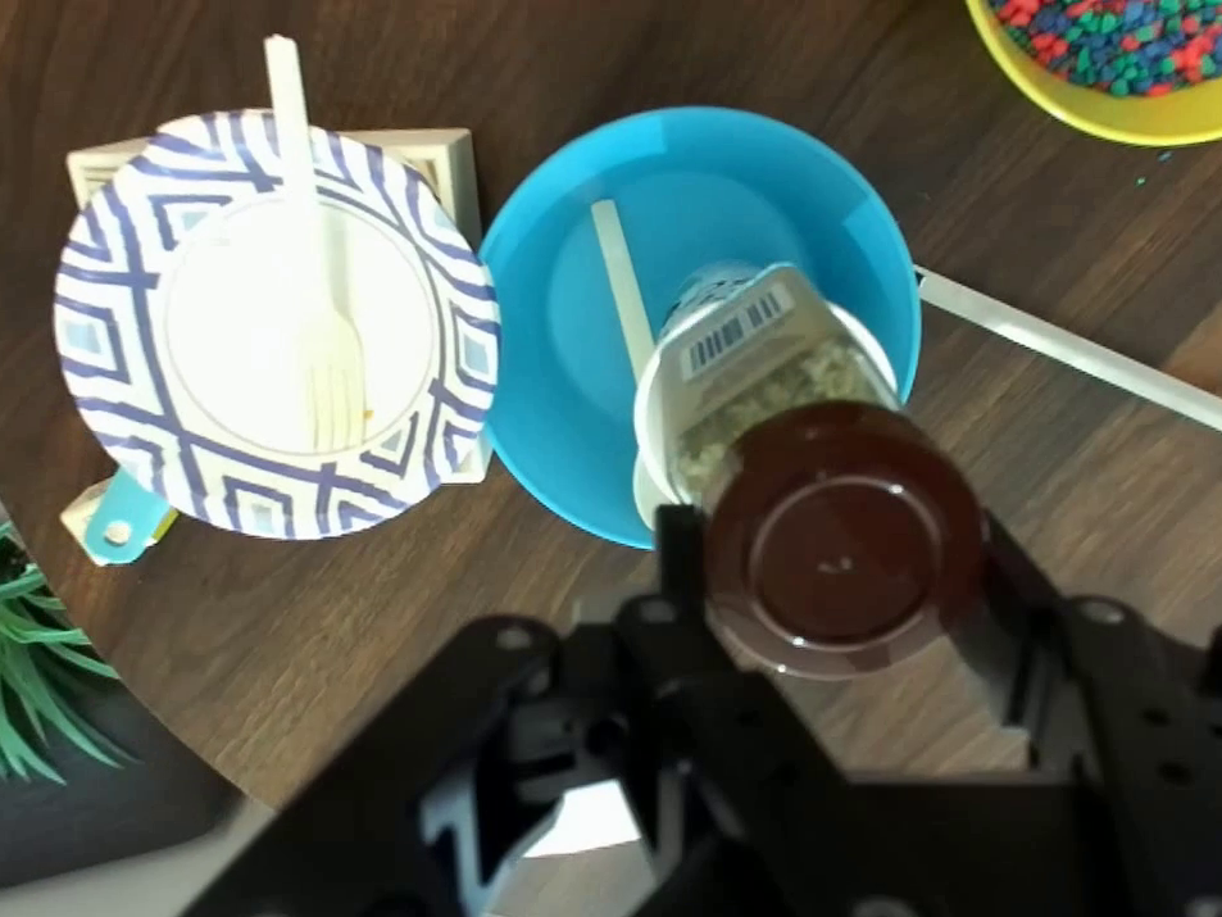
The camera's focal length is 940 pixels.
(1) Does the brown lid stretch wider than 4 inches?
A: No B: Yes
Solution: A
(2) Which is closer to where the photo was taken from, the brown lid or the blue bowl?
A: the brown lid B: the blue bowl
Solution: A
